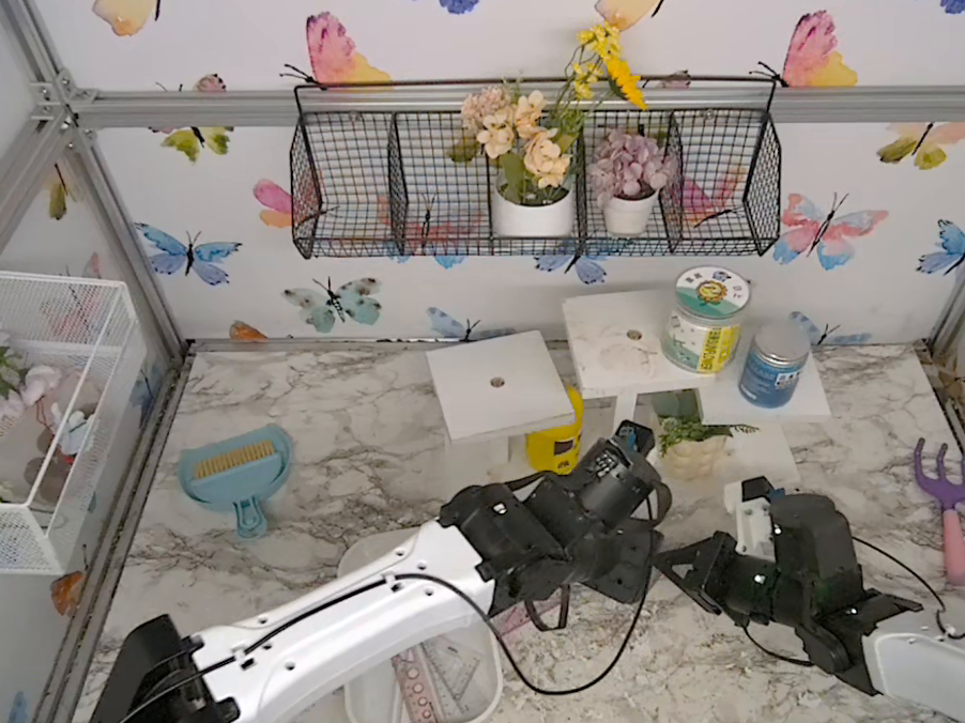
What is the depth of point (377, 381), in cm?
119.9
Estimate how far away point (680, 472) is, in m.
1.041
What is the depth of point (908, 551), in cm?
101.7
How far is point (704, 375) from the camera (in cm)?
88.5
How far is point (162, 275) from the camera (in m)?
1.173
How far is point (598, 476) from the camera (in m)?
0.583
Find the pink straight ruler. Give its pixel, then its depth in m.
(417, 678), 0.904 m
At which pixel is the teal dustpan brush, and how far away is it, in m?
(234, 474), 1.064 m
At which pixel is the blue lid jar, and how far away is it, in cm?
(769, 374), 90.4 cm
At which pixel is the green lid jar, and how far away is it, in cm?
(702, 329), 84.1 cm
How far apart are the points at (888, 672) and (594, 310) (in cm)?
50.4
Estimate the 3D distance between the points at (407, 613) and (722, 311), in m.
0.496
